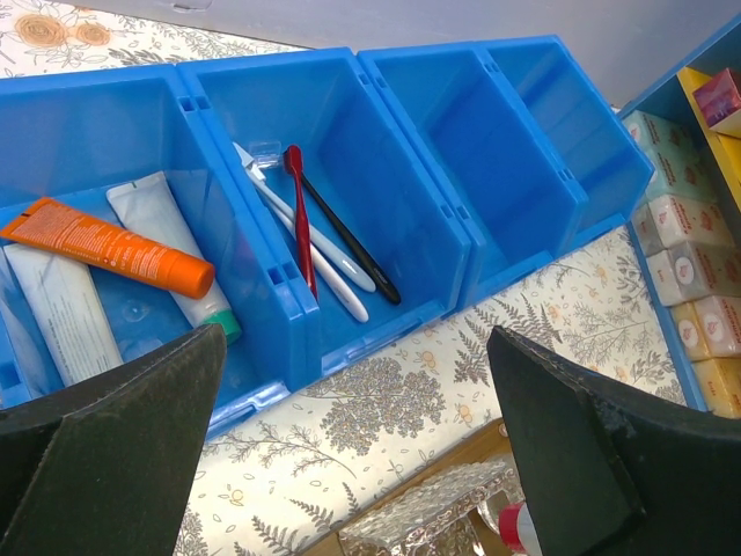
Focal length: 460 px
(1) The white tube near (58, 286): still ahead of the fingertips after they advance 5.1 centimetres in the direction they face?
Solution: yes
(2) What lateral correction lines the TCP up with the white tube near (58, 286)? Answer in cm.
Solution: Something like 21.1 centimetres left.
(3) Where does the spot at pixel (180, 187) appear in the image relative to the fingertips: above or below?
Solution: The spot at pixel (180, 187) appears above the fingertips in the image.
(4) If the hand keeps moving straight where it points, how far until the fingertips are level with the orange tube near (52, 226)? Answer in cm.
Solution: Around 15.4 centimetres to go.
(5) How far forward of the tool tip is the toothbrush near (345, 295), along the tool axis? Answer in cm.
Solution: It's 16.7 centimetres.
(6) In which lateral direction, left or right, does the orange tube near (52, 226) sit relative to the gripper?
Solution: From what I can see, left.
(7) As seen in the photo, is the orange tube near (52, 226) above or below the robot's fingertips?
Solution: In the photo, the orange tube near (52, 226) is above the robot's fingertips.
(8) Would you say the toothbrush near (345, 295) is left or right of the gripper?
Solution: Going by the photo, left.
